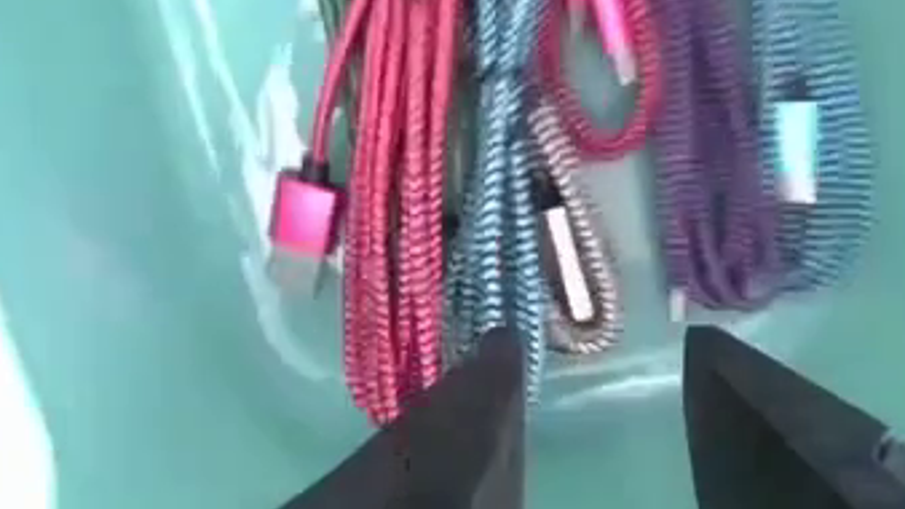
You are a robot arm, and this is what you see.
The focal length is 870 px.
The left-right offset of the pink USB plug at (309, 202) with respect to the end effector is 58 mm left.
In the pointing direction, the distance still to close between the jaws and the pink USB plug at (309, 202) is 80 mm.
